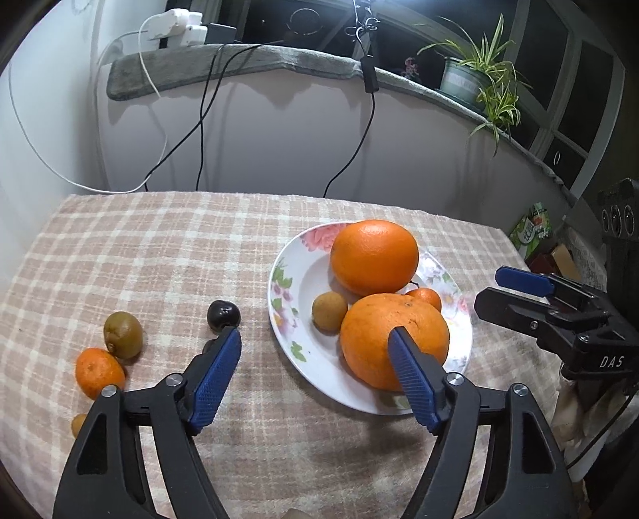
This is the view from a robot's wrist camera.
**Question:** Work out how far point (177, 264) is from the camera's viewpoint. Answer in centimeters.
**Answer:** Roughly 20.1 cm

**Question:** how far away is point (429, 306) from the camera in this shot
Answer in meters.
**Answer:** Roughly 0.144 m

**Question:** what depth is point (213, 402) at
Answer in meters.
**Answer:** Roughly 0.075 m

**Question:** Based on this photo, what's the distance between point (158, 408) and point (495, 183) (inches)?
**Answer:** Roughly 30.1 in

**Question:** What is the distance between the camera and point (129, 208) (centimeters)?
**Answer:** Roughly 23.4 cm

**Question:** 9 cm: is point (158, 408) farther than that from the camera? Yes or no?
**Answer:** No

